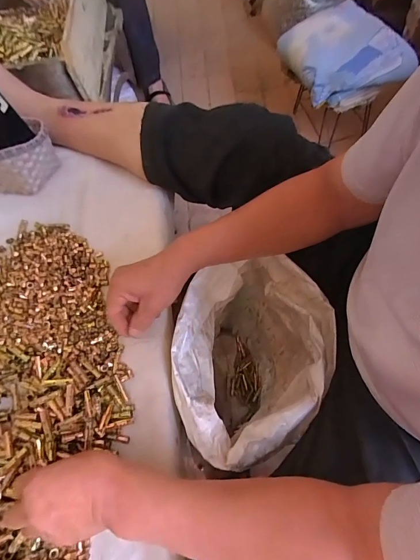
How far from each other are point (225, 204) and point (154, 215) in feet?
0.43

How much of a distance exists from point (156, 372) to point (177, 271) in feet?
0.52

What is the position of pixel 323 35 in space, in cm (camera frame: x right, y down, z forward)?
(38.3, -81.8, 113.4)

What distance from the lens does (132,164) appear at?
0.61 m

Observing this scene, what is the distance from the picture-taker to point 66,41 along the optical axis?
0.83 metres

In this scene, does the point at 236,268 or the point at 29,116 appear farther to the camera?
the point at 29,116

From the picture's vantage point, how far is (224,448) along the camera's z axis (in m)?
0.42

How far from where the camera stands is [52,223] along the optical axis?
0.62 meters

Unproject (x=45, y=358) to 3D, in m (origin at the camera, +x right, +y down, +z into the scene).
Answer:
(-0.231, 0.112, 0.497)

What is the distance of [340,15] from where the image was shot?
116.8cm

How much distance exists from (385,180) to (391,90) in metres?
1.22

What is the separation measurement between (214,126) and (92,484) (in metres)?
0.47

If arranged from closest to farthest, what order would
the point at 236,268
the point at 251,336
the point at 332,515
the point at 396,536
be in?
the point at 396,536 < the point at 332,515 < the point at 236,268 < the point at 251,336

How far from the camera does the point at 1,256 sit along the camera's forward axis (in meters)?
0.62

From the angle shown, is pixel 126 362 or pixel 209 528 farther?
pixel 126 362

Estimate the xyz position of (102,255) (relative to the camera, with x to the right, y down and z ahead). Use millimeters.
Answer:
(-174, -40, 575)

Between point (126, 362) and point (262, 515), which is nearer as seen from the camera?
point (262, 515)

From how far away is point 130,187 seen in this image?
2.028ft

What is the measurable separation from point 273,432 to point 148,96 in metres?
1.44

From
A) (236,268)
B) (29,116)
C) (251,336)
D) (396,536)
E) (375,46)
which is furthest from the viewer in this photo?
(375,46)

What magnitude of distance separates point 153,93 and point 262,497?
59.47 inches

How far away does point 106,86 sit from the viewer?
1.00 m

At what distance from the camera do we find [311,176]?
44.9 centimetres
